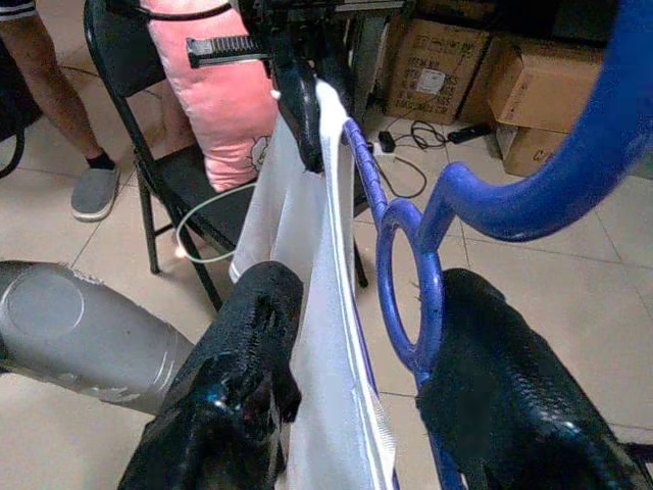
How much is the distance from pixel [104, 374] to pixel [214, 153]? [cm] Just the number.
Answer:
55.7
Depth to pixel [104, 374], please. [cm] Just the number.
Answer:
34.1
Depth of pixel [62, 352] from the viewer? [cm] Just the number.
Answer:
31.1
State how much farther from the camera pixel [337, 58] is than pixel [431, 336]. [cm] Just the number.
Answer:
15.9
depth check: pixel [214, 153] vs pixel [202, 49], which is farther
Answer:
pixel [214, 153]
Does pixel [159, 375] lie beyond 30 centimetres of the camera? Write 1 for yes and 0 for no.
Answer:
1
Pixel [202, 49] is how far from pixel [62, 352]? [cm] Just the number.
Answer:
24.6
